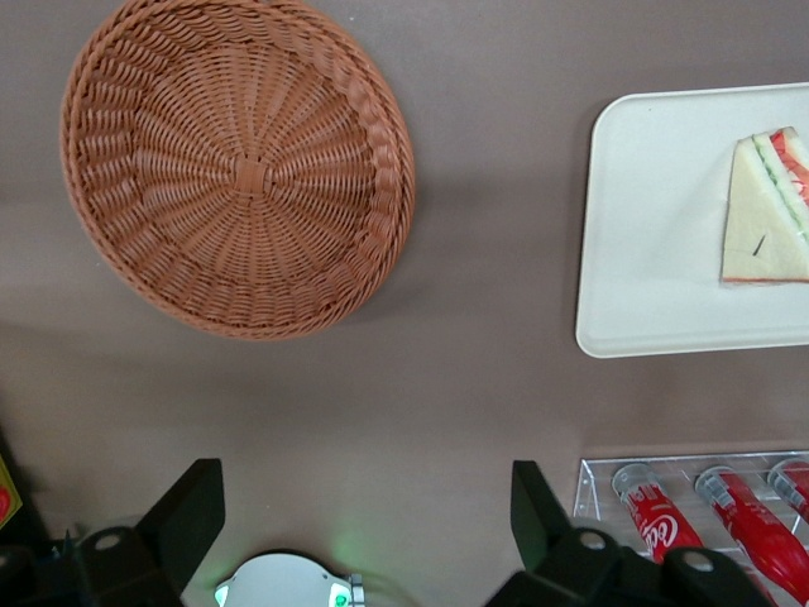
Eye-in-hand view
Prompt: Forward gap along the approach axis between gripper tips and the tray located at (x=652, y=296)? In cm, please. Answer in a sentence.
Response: The axial distance from the jaws to the tray located at (x=652, y=296) is 35.6 cm.

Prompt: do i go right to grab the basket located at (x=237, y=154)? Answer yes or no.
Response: No

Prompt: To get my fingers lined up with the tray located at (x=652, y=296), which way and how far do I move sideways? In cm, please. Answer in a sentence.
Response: The TCP must translate sideways to align with the tray located at (x=652, y=296), by 27.2 cm right.

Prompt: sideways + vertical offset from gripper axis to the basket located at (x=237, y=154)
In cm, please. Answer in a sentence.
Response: The sideways and vertical offset from the gripper's axis to the basket located at (x=237, y=154) is 14.0 cm left and 14.4 cm up.

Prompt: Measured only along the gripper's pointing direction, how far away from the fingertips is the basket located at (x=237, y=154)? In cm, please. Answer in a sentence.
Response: Projected onto the approach axis, the distance from the fingertips to the basket located at (x=237, y=154) comes to 30.4 cm.

